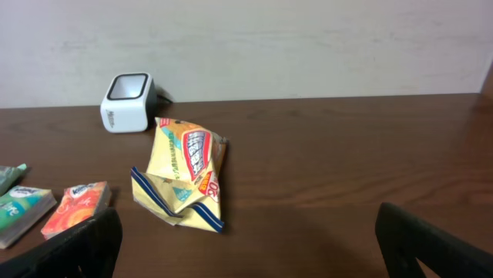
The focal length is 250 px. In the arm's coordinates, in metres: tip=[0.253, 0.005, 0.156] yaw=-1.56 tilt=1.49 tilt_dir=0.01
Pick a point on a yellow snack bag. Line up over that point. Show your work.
Yellow snack bag: at (181, 174)
Going straight down, the gripper lands: below the picture
Gap right in the picture ≈ -0.090 m
Gap up in the picture ≈ 0.198 m
Picture right, in the arm's axes = (cos(yaw), sin(yaw)) = (cos(-1.56), sin(-1.56)) = (0.011, -1.000)
Picture up, in the arm's axes = (-sin(yaw), cos(yaw)) = (1.000, 0.011)
Move = gap right * picture right + gap up * picture up = -0.090 * (0.011, -1.000) + 0.198 * (1.000, 0.011) = (0.197, 0.092) m
Target = tip + move = (0.253, 0.005) + (0.197, 0.092) = (0.450, 0.097) m
Length of the move = sqrt(0.197^2 + 0.092^2) = 0.217 m
Lined up already (within 0.02 m)? 0.217 >= 0.02, so no
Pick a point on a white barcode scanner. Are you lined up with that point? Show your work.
White barcode scanner: at (127, 103)
Going straight down, the gripper lands: below the picture
Gap right in the picture ≈ -0.228 m
Gap up in the picture ≈ 0.378 m
Picture right, in the arm's axes = (cos(yaw), sin(yaw)) = (cos(-1.56), sin(-1.56)) = (0.011, -1.000)
Picture up, in the arm's axes = (-sin(yaw), cos(yaw)) = (1.000, 0.011)
Move = gap right * picture right + gap up * picture up = -0.228 * (0.011, -1.000) + 0.378 * (1.000, 0.011) = (0.375, 0.232) m
Target = tip + move = (0.253, 0.005) + (0.375, 0.232) = (0.628, 0.237) m
Length of the move = sqrt(0.375^2 + 0.232^2) = 0.441 m
Lined up (within 0.02 m)? 0.441 >= 0.02, so no
